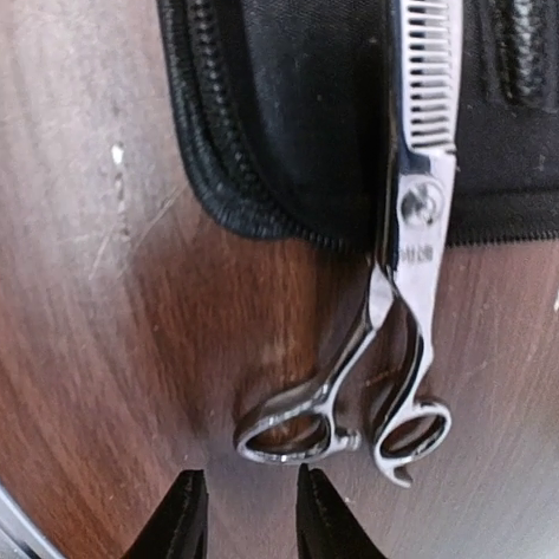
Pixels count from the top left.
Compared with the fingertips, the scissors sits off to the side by 0.026 m right.
